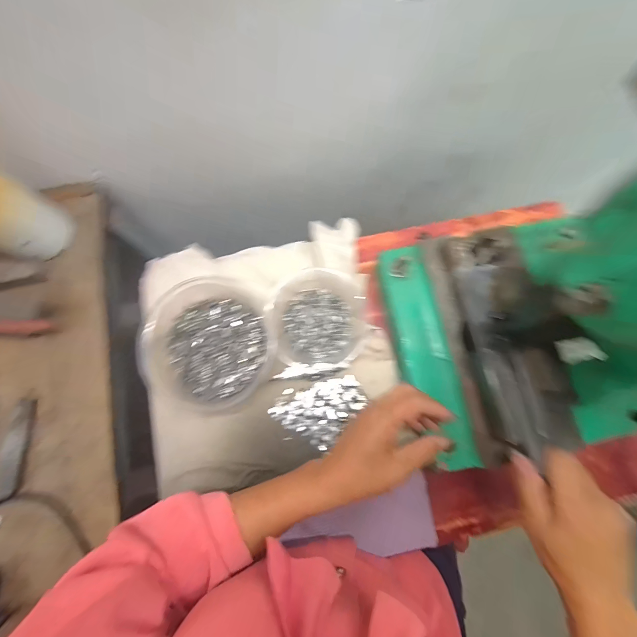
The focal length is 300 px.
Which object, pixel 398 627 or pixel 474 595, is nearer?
pixel 398 627

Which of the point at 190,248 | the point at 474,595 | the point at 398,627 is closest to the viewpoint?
the point at 398,627

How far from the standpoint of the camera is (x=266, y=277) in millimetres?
400

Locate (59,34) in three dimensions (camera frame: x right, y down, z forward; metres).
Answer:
(-0.252, -0.277, 0.297)

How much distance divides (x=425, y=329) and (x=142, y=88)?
0.461 metres

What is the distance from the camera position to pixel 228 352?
1.135 feet

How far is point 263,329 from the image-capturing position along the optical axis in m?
0.359

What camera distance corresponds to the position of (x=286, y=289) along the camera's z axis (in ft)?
1.289

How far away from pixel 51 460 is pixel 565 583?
1.668 ft

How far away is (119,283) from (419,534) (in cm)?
50.1

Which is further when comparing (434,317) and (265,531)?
(434,317)

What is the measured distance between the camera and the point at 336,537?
347mm

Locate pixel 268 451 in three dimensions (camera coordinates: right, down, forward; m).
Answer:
(-0.062, 0.164, 0.376)

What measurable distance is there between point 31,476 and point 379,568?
0.392 metres

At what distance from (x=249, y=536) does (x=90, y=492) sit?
8.19 inches

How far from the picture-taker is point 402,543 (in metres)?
0.355

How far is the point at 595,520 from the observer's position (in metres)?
0.237

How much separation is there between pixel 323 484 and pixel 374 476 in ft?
0.153

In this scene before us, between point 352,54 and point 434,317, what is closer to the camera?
point 434,317

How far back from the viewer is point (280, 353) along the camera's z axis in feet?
1.278

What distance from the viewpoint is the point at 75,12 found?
0.295 m

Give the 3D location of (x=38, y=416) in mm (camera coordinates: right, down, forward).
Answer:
(-318, 112, 346)

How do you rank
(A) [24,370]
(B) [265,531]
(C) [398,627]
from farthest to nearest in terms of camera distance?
(A) [24,370], (B) [265,531], (C) [398,627]
